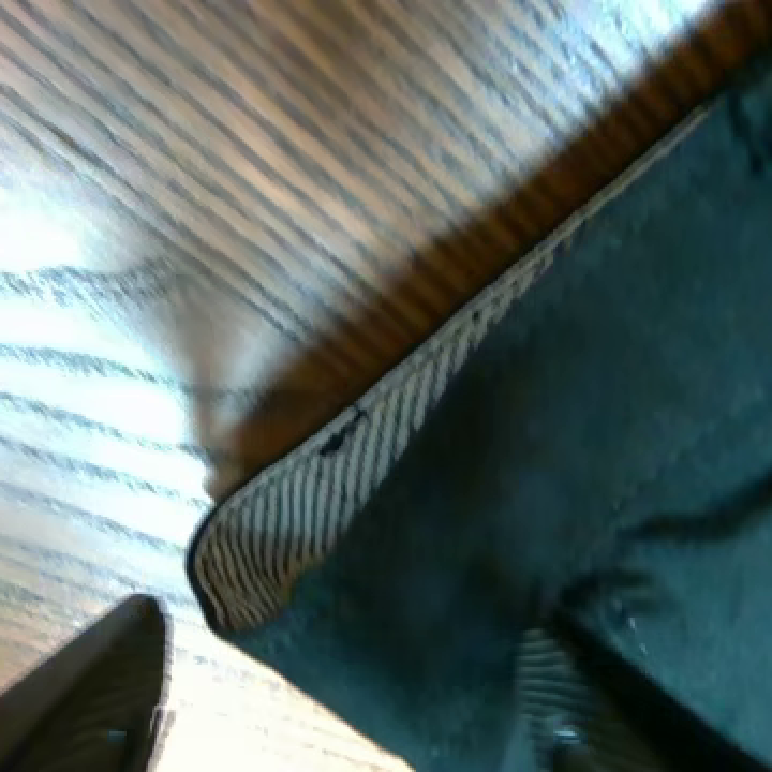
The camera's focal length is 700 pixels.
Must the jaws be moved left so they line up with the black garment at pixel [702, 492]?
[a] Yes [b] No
[b]
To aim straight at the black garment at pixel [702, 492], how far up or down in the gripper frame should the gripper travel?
up by 1.8cm
